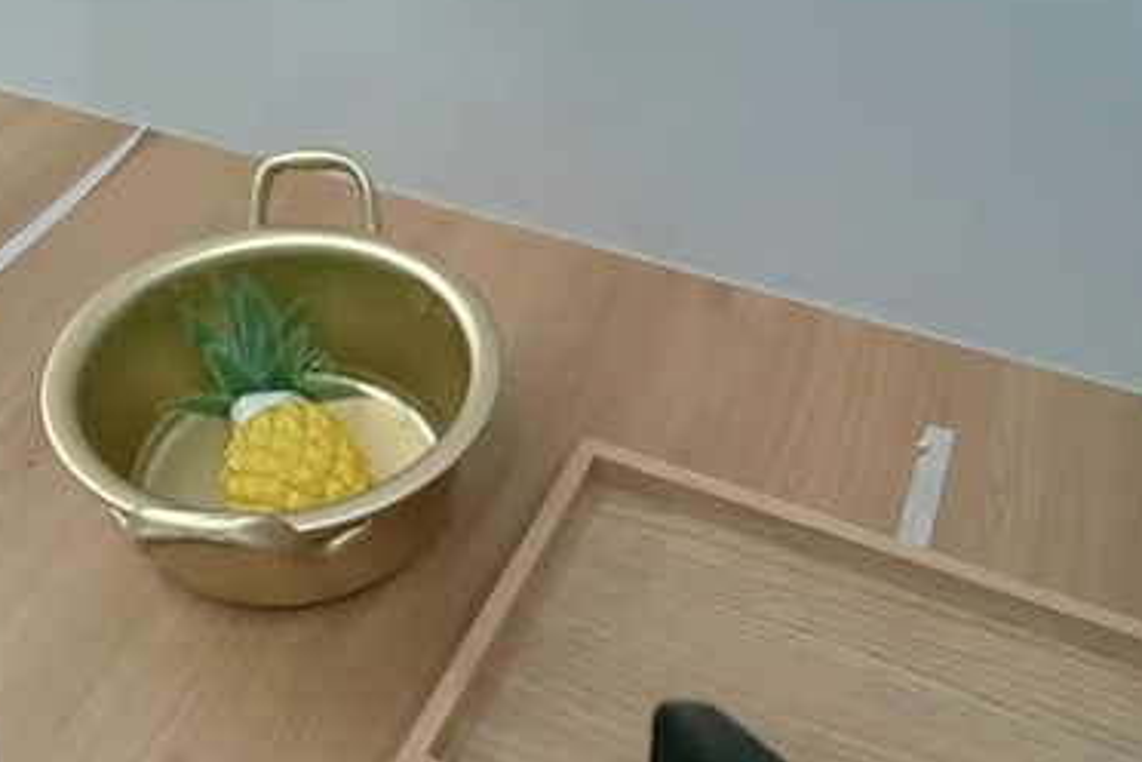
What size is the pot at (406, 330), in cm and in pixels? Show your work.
True size ~ 15.9 cm
Edges: (160, 255), (418, 548)
Size in the image = sqrt((418 - 160)**2 + (548 - 255)**2) = 390 px
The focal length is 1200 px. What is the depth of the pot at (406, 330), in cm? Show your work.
Distance from the camera = focal length * true size / size in the image = 1200 * 15.9 / 390 = 48.9 cm
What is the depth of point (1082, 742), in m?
0.392
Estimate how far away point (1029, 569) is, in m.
0.453
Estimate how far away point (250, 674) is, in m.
0.427
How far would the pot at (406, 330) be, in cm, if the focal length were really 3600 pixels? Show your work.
Distance from the camera = focal length * true size / size in the image = 3600 * 15.9 / 390 = 146.8 cm
